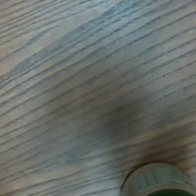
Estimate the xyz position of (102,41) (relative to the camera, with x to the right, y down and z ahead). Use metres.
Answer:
(0.004, -0.050, 0.254)

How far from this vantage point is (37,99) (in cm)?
26.2

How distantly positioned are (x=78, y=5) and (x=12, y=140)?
0.450 ft

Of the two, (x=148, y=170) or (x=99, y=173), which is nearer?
(x=148, y=170)

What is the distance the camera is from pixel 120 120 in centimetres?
26.2

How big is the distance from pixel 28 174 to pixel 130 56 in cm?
14.5

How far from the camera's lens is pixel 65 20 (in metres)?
0.25

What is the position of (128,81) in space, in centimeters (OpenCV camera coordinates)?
(2.7, -1.4, 25.8)

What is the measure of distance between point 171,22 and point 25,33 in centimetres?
12.9

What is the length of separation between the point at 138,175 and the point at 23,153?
10.8cm

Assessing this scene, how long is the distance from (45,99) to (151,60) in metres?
0.10

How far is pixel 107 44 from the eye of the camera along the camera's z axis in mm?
254

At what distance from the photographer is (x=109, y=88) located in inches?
10.20

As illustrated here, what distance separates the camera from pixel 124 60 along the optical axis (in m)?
0.26

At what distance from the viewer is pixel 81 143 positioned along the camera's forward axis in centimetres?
26.6

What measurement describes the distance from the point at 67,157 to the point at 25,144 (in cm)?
4.2

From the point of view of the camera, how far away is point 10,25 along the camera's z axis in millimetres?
254

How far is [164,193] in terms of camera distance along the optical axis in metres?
0.20

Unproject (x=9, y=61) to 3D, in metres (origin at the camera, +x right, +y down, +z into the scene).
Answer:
(-0.080, -0.033, 0.258)
